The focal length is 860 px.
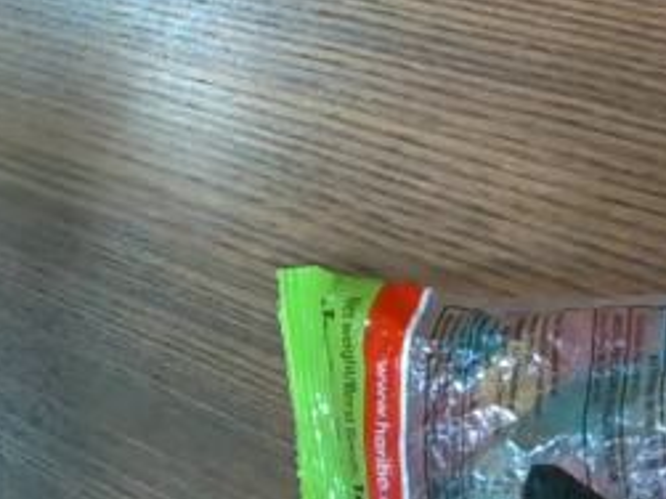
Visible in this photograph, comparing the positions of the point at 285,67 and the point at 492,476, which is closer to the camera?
the point at 492,476

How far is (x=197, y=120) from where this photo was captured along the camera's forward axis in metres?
0.189

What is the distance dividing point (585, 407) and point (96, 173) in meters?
0.117

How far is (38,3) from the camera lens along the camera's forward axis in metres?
0.201

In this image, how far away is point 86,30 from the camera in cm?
19.8

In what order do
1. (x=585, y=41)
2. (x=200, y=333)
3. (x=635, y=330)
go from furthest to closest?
1. (x=200, y=333)
2. (x=585, y=41)
3. (x=635, y=330)

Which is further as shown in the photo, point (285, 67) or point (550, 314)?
point (285, 67)

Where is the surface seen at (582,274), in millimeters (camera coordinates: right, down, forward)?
(46, 4, 168)

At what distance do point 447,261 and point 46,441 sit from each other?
10.6cm

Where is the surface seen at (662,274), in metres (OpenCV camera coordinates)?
(0.059, 0.004, 0.164)

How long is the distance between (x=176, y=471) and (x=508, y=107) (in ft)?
0.348

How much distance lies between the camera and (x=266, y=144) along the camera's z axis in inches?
7.28

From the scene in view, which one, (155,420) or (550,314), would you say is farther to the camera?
(155,420)

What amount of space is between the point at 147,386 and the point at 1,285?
47mm

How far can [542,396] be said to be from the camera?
0.479 feet

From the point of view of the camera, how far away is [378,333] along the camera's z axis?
0.162 meters

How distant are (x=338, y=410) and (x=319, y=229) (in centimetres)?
3.8

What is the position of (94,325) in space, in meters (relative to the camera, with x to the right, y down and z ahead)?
(-0.056, 0.018, 0.199)

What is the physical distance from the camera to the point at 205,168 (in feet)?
0.622

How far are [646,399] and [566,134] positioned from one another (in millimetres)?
52

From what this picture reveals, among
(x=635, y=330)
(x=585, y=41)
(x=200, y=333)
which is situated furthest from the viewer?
(x=200, y=333)

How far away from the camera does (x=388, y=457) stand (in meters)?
0.157

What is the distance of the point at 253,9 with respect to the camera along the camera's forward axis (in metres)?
0.185
